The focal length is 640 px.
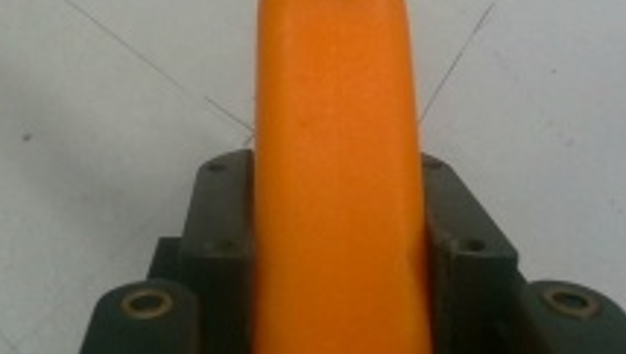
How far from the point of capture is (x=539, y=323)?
0.229 feet

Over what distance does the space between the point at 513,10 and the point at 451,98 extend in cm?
5.1

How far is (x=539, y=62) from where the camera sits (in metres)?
0.235

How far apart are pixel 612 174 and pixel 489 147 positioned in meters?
0.040

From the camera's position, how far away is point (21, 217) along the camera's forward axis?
0.601 feet

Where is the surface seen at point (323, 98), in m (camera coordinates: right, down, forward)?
(0.001, -0.011, 0.091)

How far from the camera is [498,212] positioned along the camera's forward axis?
204 millimetres

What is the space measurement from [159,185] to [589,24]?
171 mm

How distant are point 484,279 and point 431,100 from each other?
0.150 metres

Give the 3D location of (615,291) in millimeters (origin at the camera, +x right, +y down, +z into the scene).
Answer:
(89, 34, 196)

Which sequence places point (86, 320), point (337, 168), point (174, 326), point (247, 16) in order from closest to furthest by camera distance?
point (174, 326) → point (337, 168) → point (86, 320) → point (247, 16)

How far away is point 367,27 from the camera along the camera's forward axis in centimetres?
9.4

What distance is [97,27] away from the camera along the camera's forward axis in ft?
0.723

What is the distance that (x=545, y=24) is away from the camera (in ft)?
0.801

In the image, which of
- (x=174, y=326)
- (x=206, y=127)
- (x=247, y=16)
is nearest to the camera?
(x=174, y=326)

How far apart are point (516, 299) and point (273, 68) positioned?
0.045 m

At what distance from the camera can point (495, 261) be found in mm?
77

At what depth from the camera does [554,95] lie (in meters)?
0.228

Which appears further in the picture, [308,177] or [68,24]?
[68,24]

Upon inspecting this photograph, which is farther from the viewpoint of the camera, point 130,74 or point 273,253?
point 130,74

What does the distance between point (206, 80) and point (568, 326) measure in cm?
16.6

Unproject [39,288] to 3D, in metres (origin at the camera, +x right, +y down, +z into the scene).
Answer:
(-0.077, 0.031, 0.174)

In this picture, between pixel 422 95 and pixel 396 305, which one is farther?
pixel 422 95
